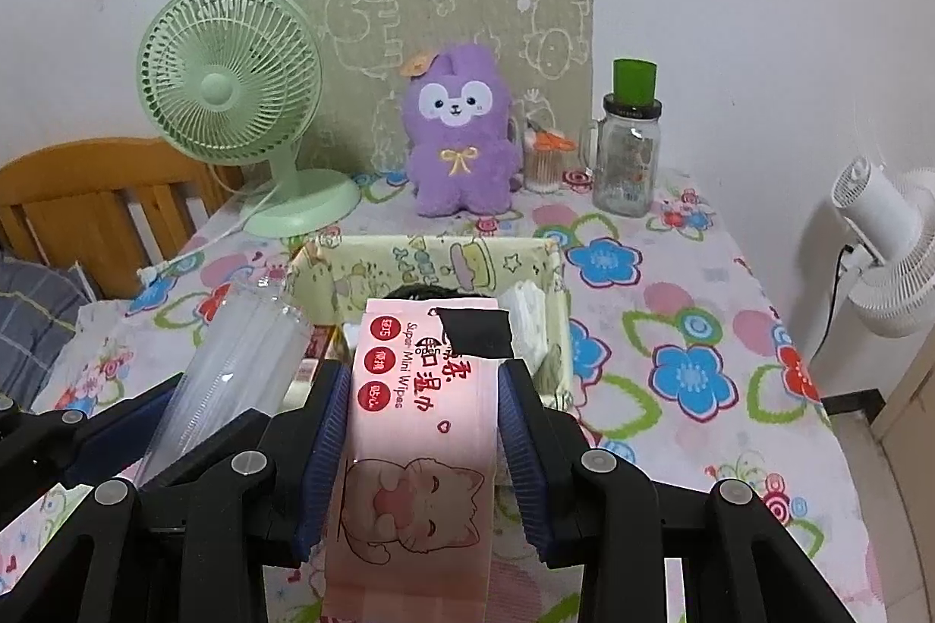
[request] If the robot grabbed at the view's centre and missed the green fan, which way should the next attempt move, left or right?
[reply] left
[request] Suppose this picture is shown in a mirrored, selfie-style preview. Does the green fan appear on the left or right side of the purple plush?
[reply] right
